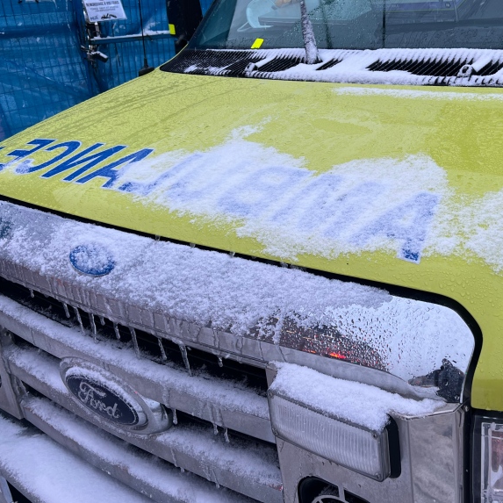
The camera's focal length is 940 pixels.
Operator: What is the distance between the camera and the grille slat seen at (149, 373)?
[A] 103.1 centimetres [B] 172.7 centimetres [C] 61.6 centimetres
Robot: [B]
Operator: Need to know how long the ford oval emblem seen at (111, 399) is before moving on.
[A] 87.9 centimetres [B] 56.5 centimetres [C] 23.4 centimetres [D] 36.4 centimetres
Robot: [C]
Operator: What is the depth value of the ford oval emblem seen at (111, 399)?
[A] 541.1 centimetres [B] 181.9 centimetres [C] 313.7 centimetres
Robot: [B]
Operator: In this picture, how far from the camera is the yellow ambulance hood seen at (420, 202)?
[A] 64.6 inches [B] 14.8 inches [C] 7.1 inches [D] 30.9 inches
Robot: [A]
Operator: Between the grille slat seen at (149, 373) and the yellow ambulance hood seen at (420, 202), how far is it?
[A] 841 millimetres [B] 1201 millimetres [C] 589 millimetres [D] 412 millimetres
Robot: [C]
